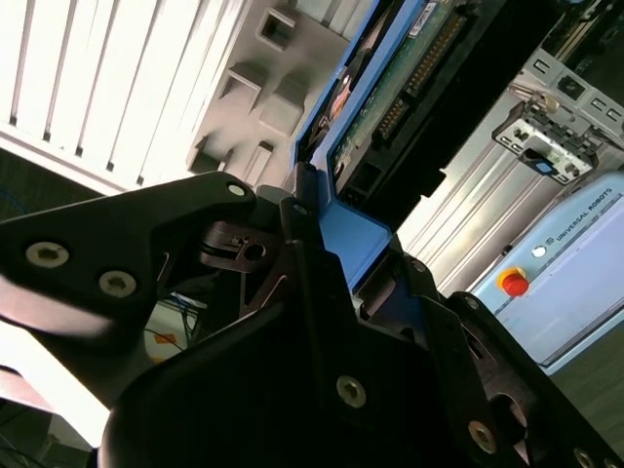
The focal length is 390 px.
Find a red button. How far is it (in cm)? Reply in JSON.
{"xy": [514, 285], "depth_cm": 48.7}
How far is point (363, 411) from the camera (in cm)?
6.5
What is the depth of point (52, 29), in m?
0.412
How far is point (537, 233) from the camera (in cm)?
46.8
